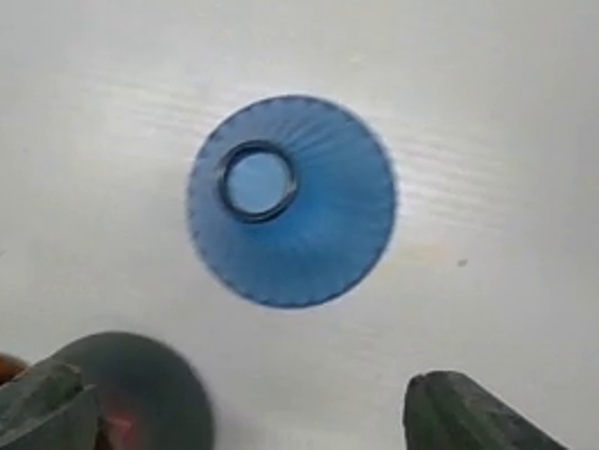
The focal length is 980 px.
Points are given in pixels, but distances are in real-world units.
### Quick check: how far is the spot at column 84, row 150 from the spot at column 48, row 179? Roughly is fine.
around 23 mm

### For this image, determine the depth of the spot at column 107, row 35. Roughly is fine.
around 461 mm

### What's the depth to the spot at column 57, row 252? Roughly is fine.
around 458 mm

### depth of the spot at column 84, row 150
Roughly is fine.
around 459 mm

